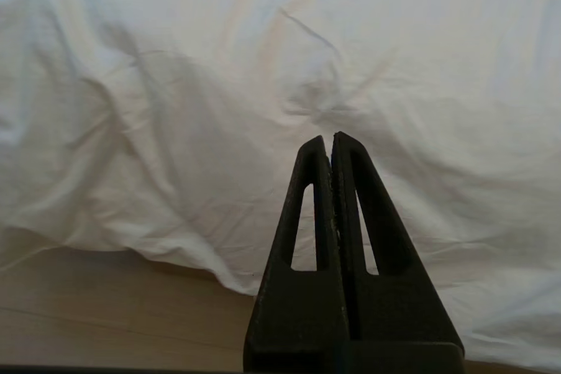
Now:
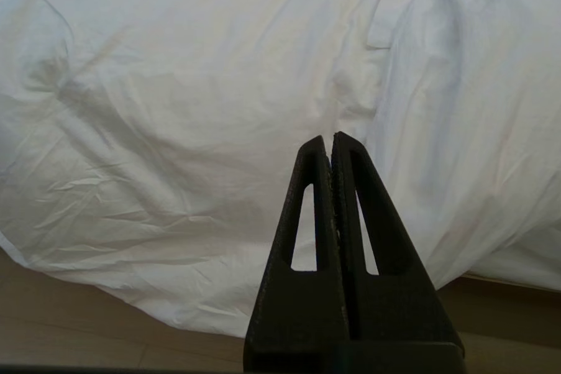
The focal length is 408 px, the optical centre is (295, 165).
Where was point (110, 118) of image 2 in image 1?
[384, 144]
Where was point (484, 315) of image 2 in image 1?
out of view
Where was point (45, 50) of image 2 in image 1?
[308, 72]
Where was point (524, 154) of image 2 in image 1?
out of view
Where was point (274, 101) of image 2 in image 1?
out of view
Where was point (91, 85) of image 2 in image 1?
[366, 110]
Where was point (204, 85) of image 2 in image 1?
[491, 110]
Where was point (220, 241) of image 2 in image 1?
[484, 268]
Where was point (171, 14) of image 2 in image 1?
[434, 35]
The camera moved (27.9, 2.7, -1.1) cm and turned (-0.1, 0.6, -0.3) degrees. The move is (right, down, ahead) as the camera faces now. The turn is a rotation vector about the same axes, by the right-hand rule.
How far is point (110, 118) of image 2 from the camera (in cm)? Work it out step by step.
In image 1: (384, 144)
Lens distortion: small
With the camera's turn undone = (384, 144) rotated by (0.1, -0.6, 0.3) degrees = (380, 144)
Disparity in x = 380 − 110 = 270 px
Pixels from centre = 380 − 295 = 85 px
Depth = (focal length × move right − pixels from centre × move ahead) ÷ disparity = (408 × 27.9 − 85 × (-1.1)) ÷ 270 = (11383.2 − (-93.5)) ÷ 270 = 11476.7 ÷ 270 = 42.5 cm
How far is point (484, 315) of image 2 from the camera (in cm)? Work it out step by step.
In image 1: out of view, so can't triangulate
Depth by eye ≈ 75.6 cm
